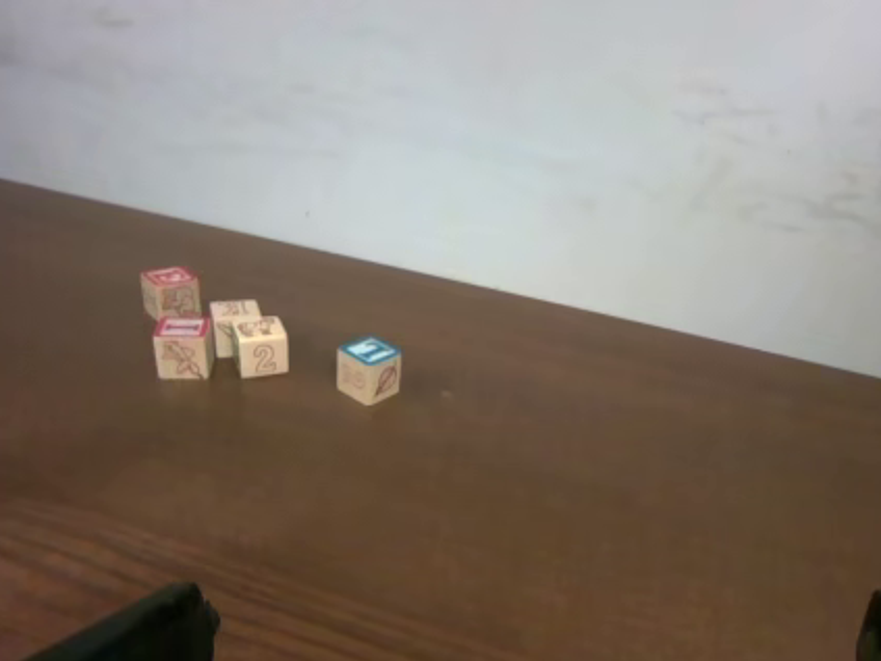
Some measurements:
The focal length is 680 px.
Q: Tell me how wide the beige block @ (368, 360) is. (in centimeters)
A: 4.2 centimetres
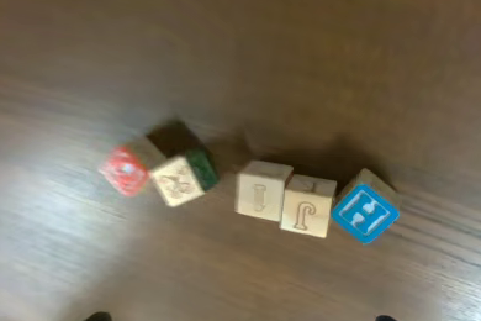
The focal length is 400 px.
Q: Tell me how wide the blue block @ (363, 212) is. (in centimeters)
A: 2.9 centimetres
